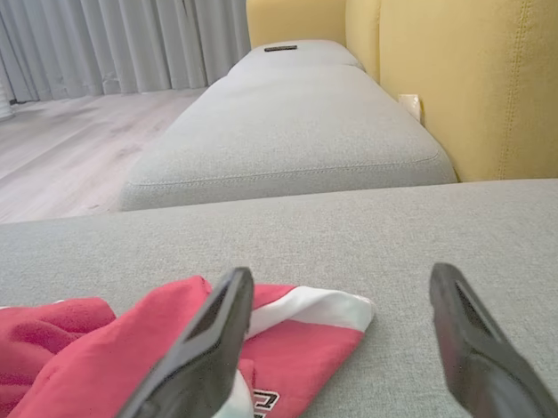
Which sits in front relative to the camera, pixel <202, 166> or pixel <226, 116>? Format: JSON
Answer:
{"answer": "pixel <202, 166>"}
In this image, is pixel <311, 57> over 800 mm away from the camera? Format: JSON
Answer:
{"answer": true}
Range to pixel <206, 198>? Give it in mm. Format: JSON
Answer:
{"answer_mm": 708}
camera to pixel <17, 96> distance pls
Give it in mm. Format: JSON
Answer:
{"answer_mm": 4066}
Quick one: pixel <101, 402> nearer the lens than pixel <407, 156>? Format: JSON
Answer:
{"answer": true}
